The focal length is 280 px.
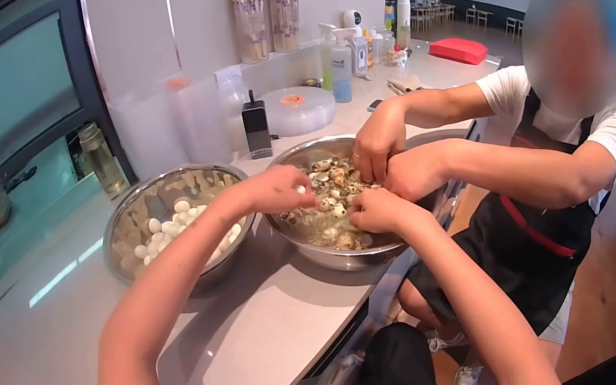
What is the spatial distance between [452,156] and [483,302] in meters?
0.203

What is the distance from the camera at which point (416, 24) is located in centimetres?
608.5

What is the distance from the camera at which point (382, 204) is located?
1.121 ft

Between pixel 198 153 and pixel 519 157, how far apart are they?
614 mm

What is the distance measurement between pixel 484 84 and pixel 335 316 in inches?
23.60

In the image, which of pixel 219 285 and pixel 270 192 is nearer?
pixel 270 192

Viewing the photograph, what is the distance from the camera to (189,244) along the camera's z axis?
0.260 metres

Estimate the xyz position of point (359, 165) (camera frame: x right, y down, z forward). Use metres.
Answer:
(0.088, -0.046, 0.482)

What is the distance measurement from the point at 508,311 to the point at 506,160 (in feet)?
0.676

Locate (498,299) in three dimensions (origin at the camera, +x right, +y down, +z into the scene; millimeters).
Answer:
(184, 109, 219)

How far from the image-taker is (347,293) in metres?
0.386

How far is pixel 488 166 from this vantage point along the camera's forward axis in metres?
0.321

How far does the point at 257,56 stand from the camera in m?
0.714

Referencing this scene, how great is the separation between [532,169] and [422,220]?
184 mm

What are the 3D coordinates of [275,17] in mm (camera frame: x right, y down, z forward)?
(-108, -524, 734)

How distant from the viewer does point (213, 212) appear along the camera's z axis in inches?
11.24

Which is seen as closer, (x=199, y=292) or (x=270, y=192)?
(x=270, y=192)

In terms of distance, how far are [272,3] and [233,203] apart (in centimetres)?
70.7

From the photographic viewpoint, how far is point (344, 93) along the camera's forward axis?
34.76 inches

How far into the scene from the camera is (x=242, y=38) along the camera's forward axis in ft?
2.223
